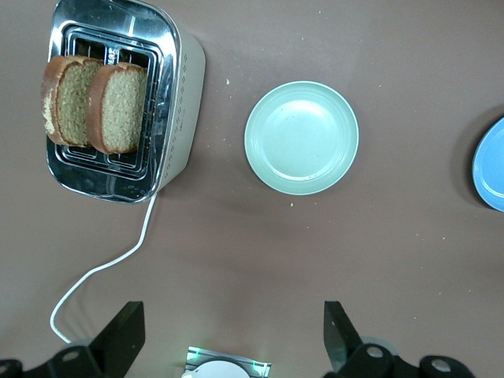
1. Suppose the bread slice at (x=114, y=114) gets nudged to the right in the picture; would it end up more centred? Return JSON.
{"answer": "yes"}
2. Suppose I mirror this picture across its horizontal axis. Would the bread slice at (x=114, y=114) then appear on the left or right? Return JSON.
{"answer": "left"}
